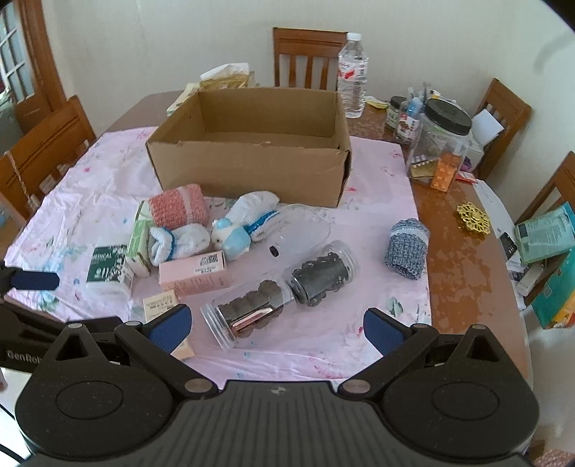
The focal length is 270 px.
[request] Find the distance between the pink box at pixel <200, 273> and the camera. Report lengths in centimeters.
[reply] 28.8
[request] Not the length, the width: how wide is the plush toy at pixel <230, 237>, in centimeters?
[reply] 5.3
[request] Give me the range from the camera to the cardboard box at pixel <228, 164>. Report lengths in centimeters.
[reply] 35.2
